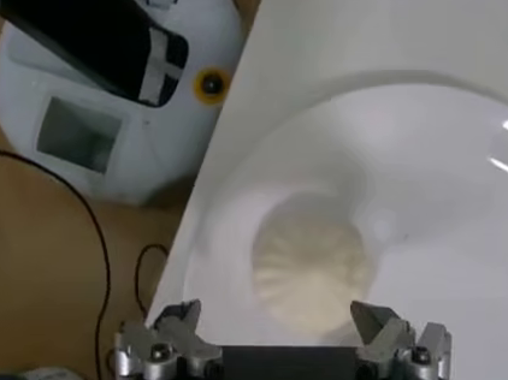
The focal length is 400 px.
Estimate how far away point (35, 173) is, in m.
1.087
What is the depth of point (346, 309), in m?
0.249
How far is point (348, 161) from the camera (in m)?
0.288
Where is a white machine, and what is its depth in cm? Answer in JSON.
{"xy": [136, 141], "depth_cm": 83.5}
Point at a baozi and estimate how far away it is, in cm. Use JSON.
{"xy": [307, 260], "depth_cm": 24.1}
